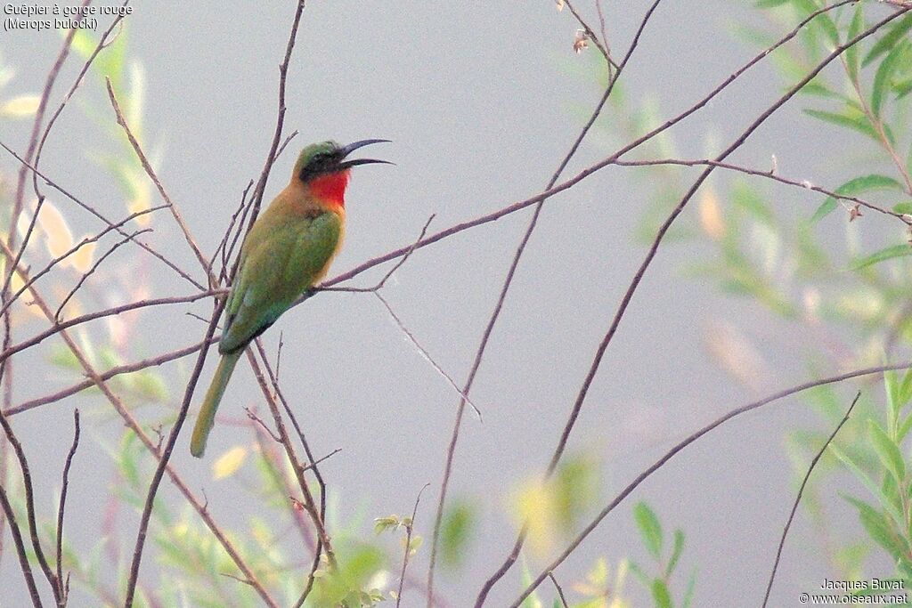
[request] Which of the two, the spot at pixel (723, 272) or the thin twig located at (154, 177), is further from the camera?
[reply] The spot at pixel (723, 272).
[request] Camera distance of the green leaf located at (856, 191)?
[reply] 0.860 m.
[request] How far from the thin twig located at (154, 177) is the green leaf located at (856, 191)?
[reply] 0.401 m.
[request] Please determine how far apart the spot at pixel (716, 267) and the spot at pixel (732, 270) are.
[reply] 0.012 m.
